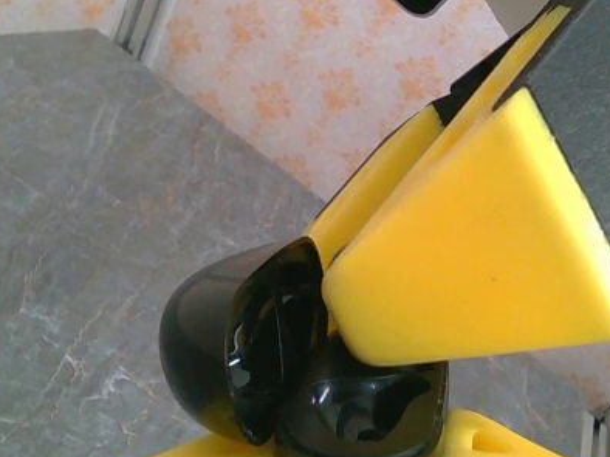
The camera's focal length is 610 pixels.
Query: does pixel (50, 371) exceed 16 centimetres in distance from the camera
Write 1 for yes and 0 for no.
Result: 1
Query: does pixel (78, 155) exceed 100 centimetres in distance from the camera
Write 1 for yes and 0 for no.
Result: 0
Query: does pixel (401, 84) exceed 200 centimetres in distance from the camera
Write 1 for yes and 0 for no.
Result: 0
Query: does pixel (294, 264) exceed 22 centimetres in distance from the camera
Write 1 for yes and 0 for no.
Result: 0
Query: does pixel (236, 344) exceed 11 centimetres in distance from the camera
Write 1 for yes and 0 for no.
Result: 0
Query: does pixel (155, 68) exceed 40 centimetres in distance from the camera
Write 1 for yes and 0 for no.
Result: 1
